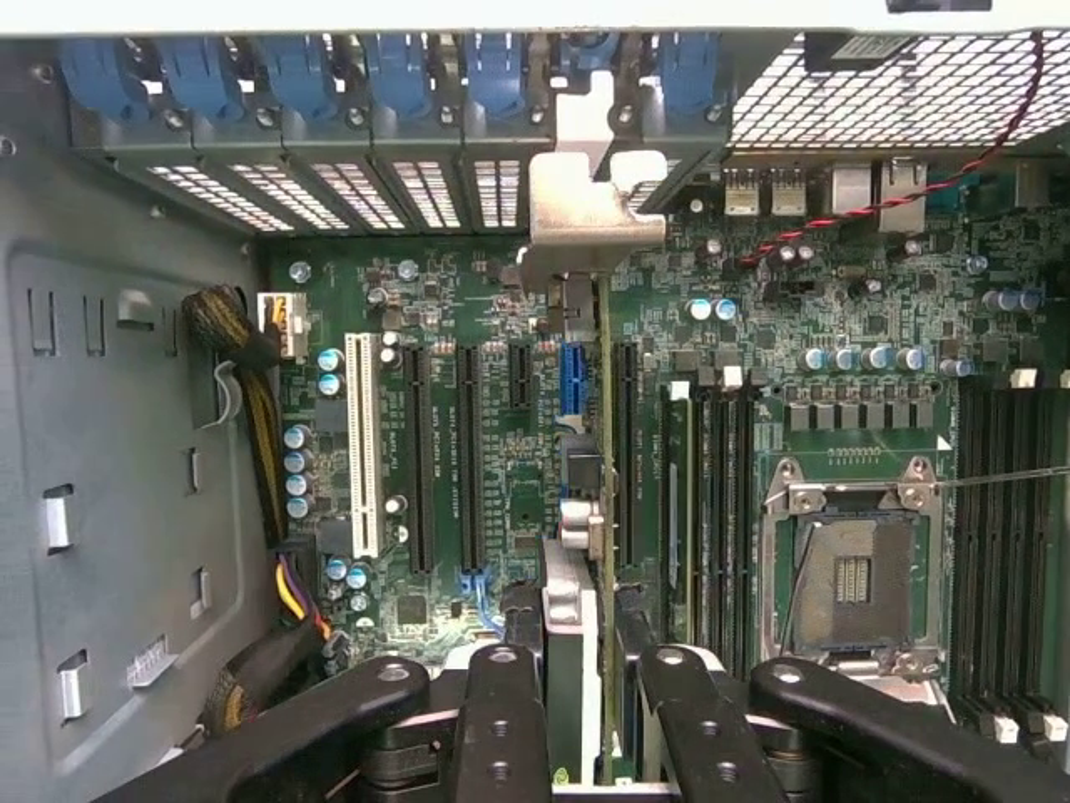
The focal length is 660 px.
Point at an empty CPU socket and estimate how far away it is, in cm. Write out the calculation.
Position in the image: (855, 577)
Edges: (763, 563), (943, 563)
Size in the image = 943 - 763 = 180 px
Physical size ≈ 7.7 cm
Depth = focal length · physical size / size in the image = 660 · 7.7 / 180 = 28.2 cm
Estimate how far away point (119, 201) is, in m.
0.17
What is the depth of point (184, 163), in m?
0.16
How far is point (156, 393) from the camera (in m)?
0.18
